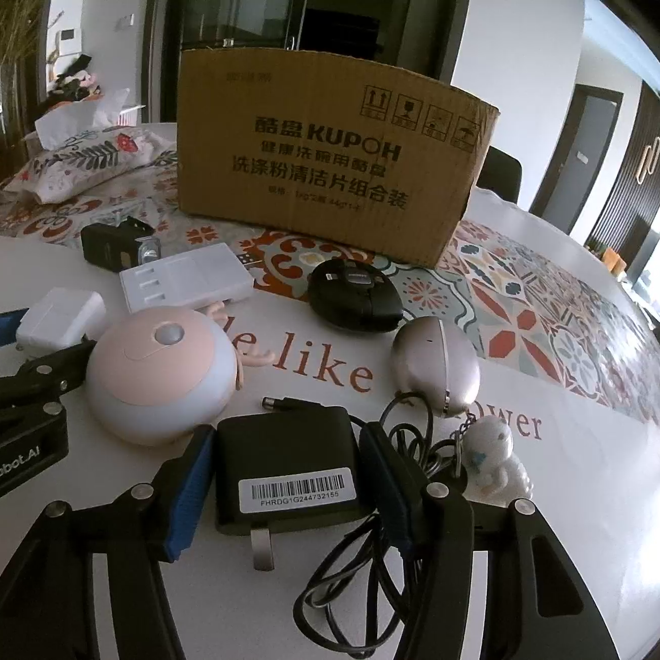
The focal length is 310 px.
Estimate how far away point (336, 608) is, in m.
0.090
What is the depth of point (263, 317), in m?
0.185
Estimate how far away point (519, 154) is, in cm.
96.6
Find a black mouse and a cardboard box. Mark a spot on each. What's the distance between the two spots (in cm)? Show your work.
Black mouse: at (349, 294), depth ≈ 16.9 cm
Cardboard box: at (366, 154), depth ≈ 17.9 cm
Difference in the image plane ≈ 10.4 cm
Depth difference = 17.9 − 16.9 = 1.0 cm
Total distance = √(difference in the image plane² + depth difference²) = √(10.4² + 1.0²) = 10.4 cm
